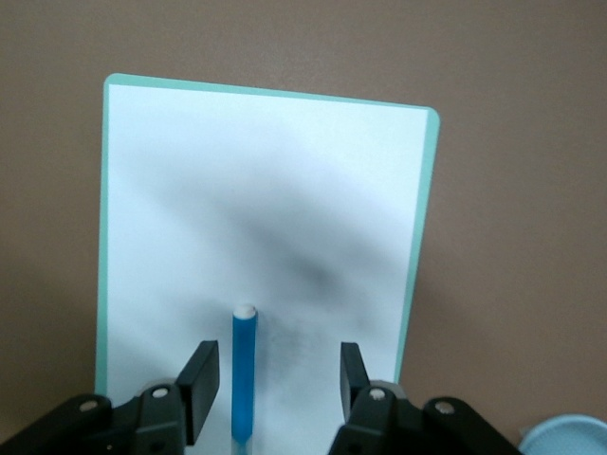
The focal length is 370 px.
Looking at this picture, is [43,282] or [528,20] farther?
[43,282]

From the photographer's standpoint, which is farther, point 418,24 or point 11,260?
point 11,260

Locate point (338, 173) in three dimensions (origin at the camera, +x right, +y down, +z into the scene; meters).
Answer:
(0.022, -0.037, 0.246)

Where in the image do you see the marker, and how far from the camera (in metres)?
[244, 371], 0.254 metres

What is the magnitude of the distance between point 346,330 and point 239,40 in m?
0.21

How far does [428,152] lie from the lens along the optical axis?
24.3 centimetres

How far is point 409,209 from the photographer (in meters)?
0.25

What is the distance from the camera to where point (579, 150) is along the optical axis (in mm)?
242

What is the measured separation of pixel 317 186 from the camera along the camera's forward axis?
0.813 ft

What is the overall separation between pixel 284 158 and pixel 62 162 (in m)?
0.15

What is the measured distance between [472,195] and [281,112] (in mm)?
141

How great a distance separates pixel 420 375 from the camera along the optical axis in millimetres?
266

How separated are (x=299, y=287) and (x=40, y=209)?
0.19 meters

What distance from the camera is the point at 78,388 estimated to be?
0.898 feet

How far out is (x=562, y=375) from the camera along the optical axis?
0.865 feet

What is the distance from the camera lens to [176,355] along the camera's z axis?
266 millimetres

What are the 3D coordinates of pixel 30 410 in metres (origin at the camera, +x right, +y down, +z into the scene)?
(-0.209, 0.138, 0.277)
